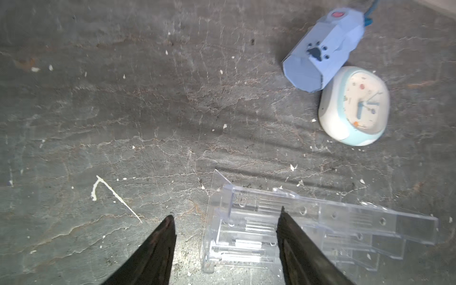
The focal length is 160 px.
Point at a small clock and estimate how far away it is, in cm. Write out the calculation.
Pixel: (353, 110)
Endpoints: (320, 99), (388, 113)
Apparent size = sqrt((388 - 320)^2 + (113 - 99)^2) = 69 px
True size ≈ 9.6 cm
Depth = focal length * true size / apparent size = 160 * 9.6 / 69 = 22.3 cm
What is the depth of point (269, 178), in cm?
21.9
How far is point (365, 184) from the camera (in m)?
0.253
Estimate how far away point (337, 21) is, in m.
0.188
